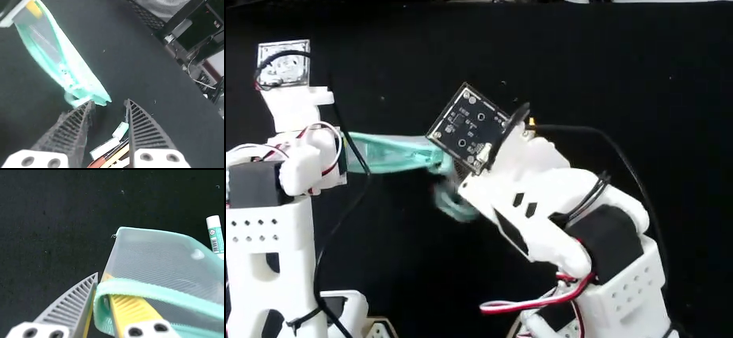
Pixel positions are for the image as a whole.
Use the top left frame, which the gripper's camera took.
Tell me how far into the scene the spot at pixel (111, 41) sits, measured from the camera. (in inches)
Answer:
16.9
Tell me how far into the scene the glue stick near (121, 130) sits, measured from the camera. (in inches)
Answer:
13.5
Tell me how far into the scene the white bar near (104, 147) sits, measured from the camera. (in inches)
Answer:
12.5
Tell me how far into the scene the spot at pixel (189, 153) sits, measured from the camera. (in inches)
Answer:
14.9
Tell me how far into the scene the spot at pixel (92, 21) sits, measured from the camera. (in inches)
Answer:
17.1
